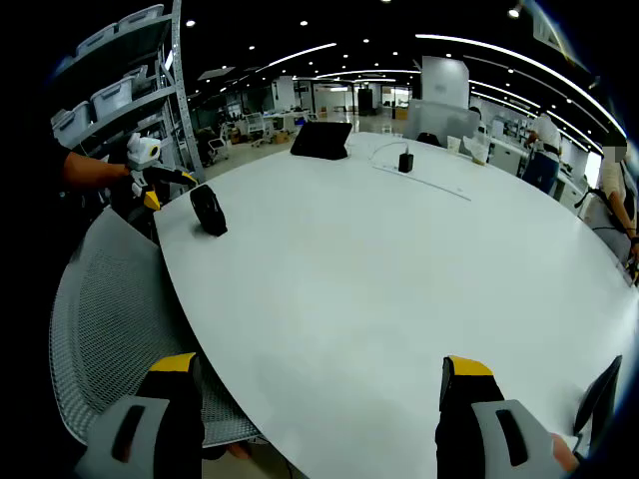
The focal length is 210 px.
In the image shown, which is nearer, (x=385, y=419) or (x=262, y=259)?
(x=385, y=419)

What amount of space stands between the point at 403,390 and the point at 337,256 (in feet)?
0.634

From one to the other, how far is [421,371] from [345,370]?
2.99 inches

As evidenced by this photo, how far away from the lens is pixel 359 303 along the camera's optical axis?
23.5cm

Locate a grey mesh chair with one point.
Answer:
(109, 328)

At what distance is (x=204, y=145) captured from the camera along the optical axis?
10.655 feet

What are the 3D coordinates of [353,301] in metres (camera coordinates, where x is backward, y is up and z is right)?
(-0.237, -0.057, 0.037)

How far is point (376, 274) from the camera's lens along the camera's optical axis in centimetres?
26.5

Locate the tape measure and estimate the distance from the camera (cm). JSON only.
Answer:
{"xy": [207, 210], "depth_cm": 35.4}

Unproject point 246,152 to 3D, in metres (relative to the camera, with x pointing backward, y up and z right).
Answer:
(-3.319, 1.801, -1.352)

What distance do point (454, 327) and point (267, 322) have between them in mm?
215

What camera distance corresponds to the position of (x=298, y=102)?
469.4cm

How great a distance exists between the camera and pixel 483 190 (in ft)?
1.473

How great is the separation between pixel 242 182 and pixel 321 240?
1.184 feet

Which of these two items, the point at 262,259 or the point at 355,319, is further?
the point at 262,259

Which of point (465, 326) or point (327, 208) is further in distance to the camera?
point (327, 208)

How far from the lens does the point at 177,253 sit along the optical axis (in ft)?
1.088

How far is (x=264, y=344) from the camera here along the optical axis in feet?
0.667

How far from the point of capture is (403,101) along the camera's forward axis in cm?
421.5
